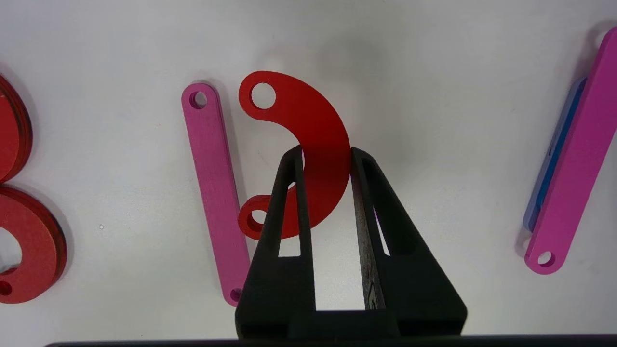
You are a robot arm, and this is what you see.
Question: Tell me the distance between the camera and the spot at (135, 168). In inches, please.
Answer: 6.9 inches

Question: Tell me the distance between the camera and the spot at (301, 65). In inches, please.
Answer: 6.3 inches

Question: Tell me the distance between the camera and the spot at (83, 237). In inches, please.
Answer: 7.2 inches

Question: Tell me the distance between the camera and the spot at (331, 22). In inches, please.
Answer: 6.1 inches

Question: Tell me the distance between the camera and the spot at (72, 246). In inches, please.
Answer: 7.3 inches

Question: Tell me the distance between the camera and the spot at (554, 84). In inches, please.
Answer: 6.3 inches

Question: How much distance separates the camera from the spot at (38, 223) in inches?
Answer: 6.9 inches

